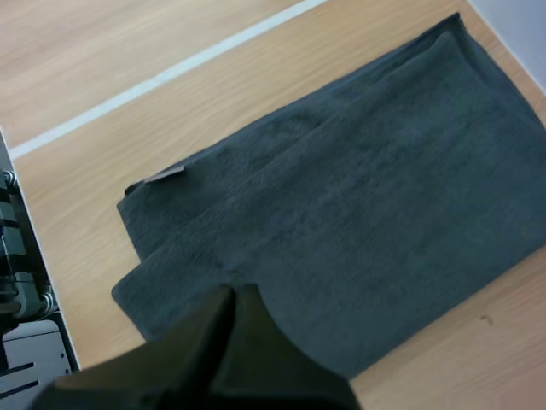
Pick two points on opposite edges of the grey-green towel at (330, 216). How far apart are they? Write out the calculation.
Physical size ≈ 23.8 cm
Endpoints: (275, 112), (398, 343)
Size in the image = √((398 - 275)² + (343 - 112)²) = 262 px
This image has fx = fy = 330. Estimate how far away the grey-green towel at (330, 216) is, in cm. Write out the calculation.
Depth = focal length · physical size / size in the image = 330 · 23.8 / 262 = 30.0 cm
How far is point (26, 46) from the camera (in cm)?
38.5
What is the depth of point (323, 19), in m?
0.366
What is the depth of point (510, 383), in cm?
25.4
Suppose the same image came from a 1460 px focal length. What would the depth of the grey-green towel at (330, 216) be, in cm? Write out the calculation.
Depth = focal length · physical size / size in the image = 1460 · 23.8 / 262 = 132.6 cm
